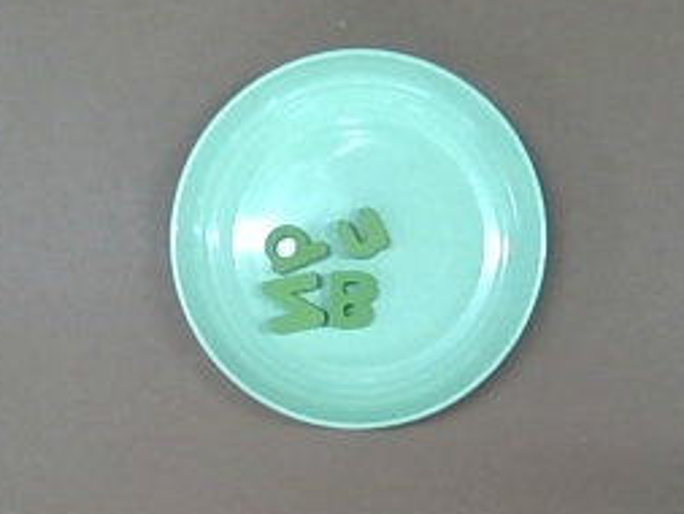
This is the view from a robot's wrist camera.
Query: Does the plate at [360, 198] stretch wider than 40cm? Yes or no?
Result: No.
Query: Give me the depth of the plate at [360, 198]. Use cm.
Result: Approx. 57.4cm.
